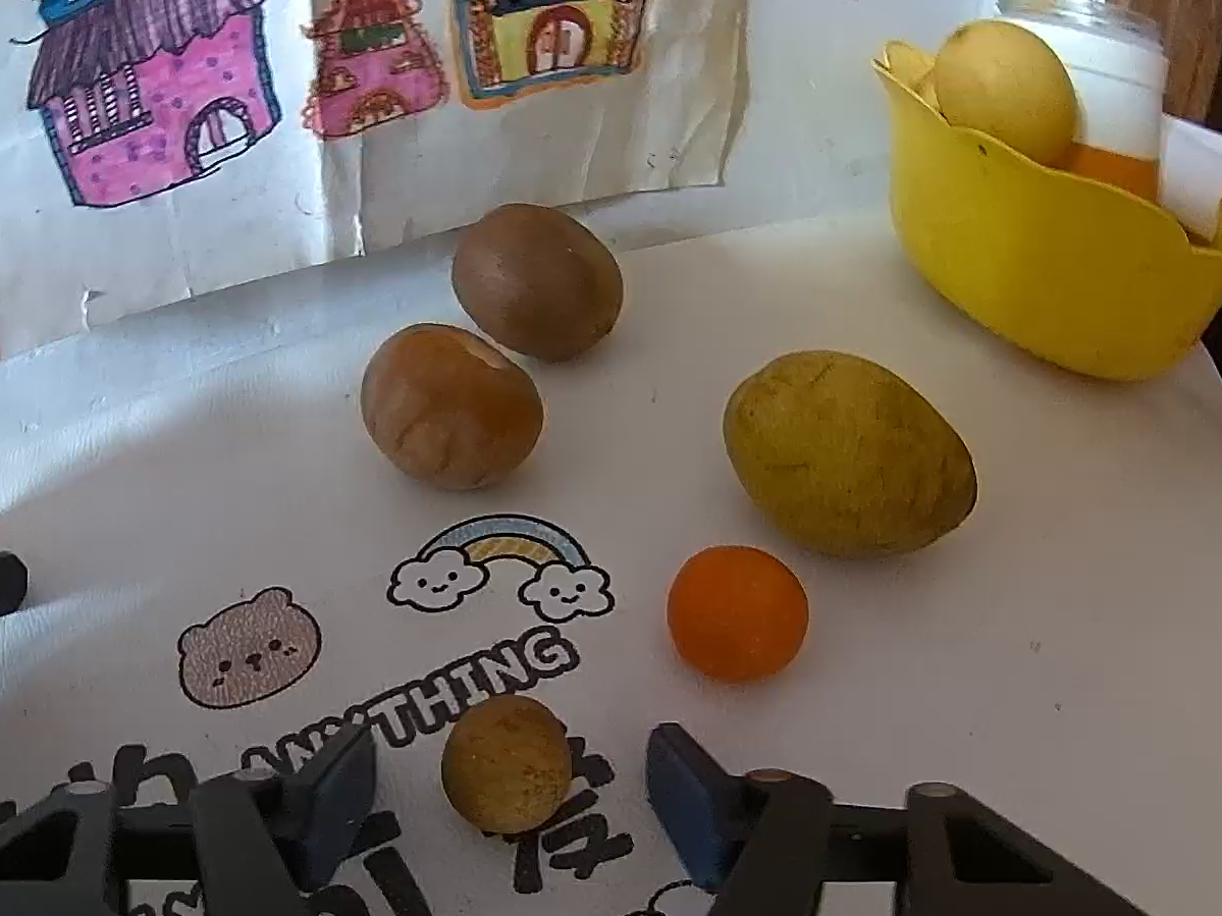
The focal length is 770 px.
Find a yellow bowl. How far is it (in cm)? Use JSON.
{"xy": [1069, 266], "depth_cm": 21.4}
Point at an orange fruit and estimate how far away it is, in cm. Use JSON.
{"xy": [735, 611], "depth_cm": 16.8}
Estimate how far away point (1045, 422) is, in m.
0.244
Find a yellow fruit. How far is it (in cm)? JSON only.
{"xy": [1001, 82], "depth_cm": 18.4}
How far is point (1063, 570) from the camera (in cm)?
19.9
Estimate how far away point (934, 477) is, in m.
0.173
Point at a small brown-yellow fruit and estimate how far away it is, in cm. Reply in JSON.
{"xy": [509, 767], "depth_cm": 14.6}
